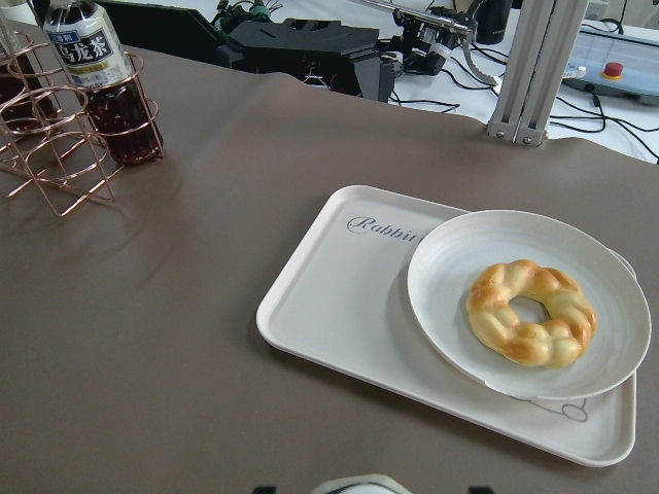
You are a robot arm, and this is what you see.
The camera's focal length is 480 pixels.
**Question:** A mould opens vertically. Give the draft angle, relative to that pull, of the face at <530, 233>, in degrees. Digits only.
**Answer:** 48

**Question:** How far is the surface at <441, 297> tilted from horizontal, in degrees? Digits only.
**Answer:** 3

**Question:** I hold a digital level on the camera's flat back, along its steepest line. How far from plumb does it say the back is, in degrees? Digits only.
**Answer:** 47

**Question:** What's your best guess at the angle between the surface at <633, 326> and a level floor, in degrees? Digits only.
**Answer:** 54

